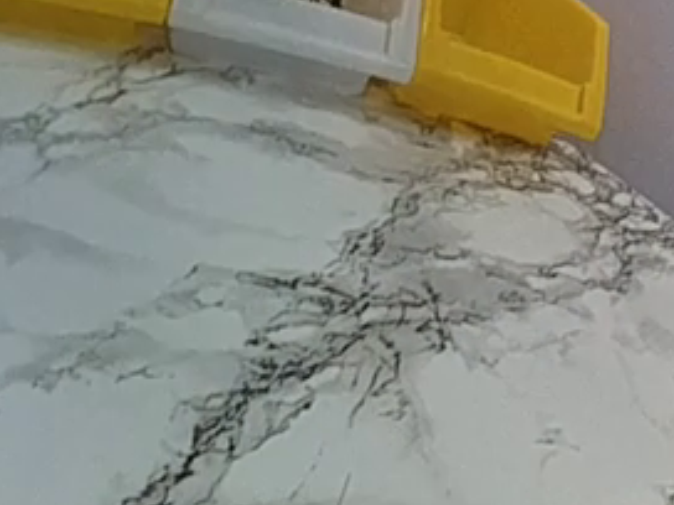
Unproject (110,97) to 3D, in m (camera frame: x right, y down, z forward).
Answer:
(-0.093, -0.064, 0.332)

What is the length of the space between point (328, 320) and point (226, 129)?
0.370 feet

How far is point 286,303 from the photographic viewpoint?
26.9cm

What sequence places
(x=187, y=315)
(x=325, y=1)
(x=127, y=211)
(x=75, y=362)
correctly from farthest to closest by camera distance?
(x=325, y=1), (x=127, y=211), (x=187, y=315), (x=75, y=362)

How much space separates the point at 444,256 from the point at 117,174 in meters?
0.13

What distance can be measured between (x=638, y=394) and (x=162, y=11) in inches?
9.91

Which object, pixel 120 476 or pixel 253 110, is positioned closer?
pixel 120 476

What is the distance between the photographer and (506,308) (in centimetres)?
31.9

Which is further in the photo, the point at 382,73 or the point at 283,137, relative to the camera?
the point at 382,73

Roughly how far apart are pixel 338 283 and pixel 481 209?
11.5cm

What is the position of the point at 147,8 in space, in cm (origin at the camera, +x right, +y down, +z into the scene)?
(-8.0, -10.6, 34.4)

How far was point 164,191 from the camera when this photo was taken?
29.3 centimetres

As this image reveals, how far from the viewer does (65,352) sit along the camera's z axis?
0.704 ft

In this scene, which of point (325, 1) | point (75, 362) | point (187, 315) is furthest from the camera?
point (325, 1)

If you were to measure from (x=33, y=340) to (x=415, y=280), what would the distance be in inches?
5.80

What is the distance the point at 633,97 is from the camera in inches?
20.48

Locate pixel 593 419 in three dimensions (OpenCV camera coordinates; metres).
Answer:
(0.092, 0.058, 0.284)

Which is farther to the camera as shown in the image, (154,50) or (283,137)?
(154,50)

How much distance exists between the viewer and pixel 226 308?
25.6 cm

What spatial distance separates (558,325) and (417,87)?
0.16 meters

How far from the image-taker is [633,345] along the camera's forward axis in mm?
337

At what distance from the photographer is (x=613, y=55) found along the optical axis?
1.713ft

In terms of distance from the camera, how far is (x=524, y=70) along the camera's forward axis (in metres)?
0.43
